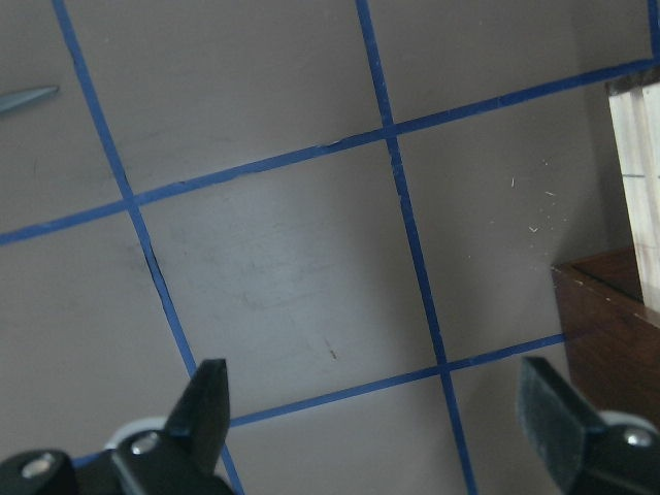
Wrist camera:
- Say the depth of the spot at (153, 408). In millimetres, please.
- 479mm
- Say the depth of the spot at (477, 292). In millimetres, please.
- 463mm
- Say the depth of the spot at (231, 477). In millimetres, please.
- 503mm
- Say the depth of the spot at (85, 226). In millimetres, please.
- 431mm
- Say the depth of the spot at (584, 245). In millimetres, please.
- 456mm
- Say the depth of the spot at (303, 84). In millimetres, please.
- 409mm
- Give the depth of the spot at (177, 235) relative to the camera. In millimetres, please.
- 437mm
